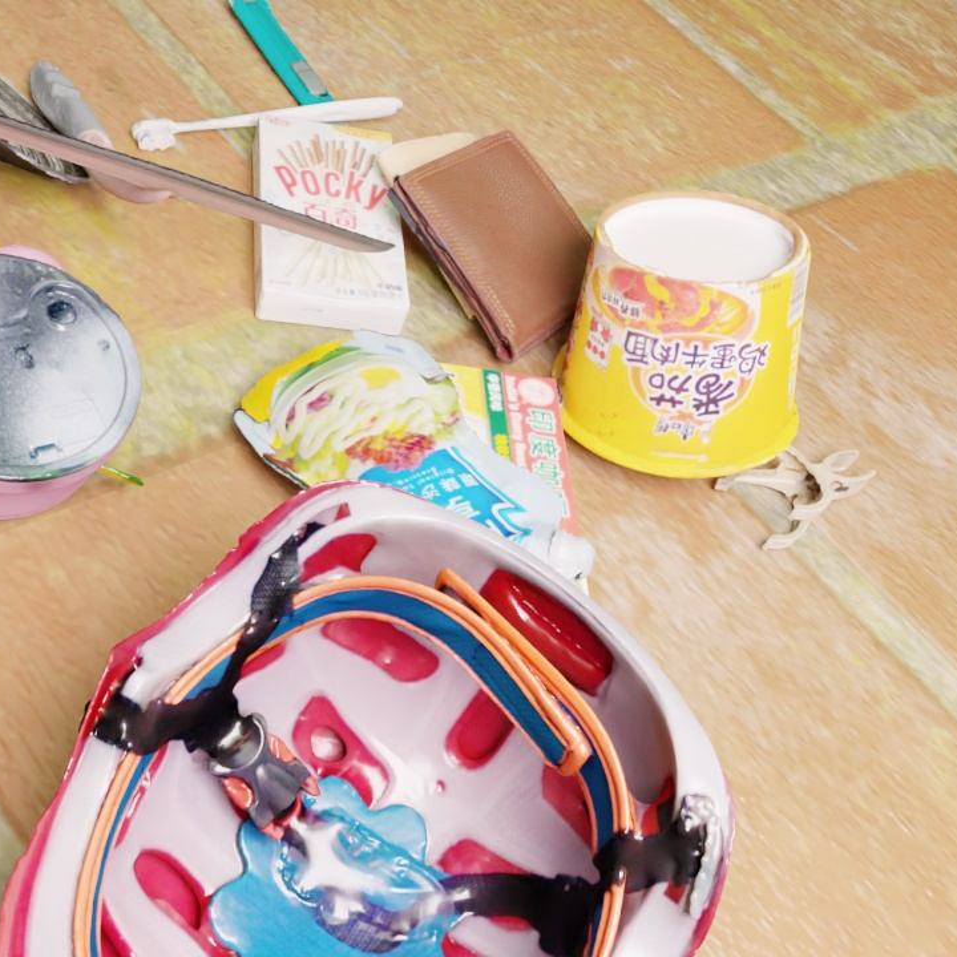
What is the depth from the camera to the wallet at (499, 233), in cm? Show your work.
Edge pixels: (416, 139), (550, 335)
Physical size parallel to the image plane ≈ 13.9 cm
Size in the image = √((550 − 416)² + (335 − 139)²) = 237 px
Focal length ≈ 1220 px
Distance = focal length × physical size ÷ size in the image = 1220 × 13.9 ÷ 237 = 71.6 cm
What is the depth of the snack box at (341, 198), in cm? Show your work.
Edge pixels: (332, 123), (332, 329)
Physical size parallel to the image plane ≈ 12.2 cm
Size in the image = 329 − 123 = 206 px
Distance = focal length × physical size ÷ size in the image = 1220 × 12.2 ÷ 206 = 72.3 cm
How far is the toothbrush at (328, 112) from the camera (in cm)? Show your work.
Edge pixels: (133, 136), (400, 109)
Physical size parallel to the image plane ≈ 17.0 cm
Size in the image = √((400 − 133)² + (136 − 109)²) = 268 px
Distance = focal length × physical size ÷ size in the image = 1220 × 17.0 ÷ 268 = 77.4 cm
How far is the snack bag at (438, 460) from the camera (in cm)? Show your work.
Edge pixels: (234, 418), (593, 548)
Physical size parallel to the image plane ≈ 18.1 cm
Size in the image = √((593 − 234)² + (548 − 418)²) = 382 px
Distance = focal length × physical size ÷ size in the image = 1220 × 18.1 ÷ 382 = 57.8 cm
